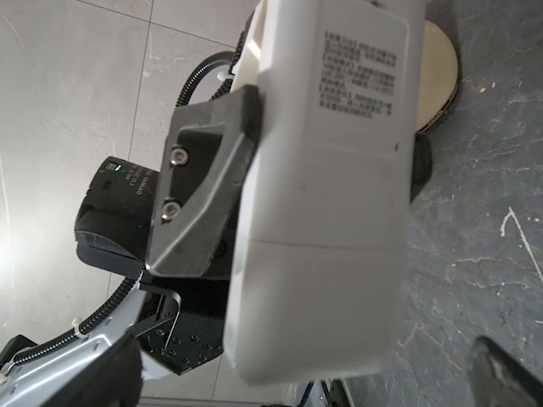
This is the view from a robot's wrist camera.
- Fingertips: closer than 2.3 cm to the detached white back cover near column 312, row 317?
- yes
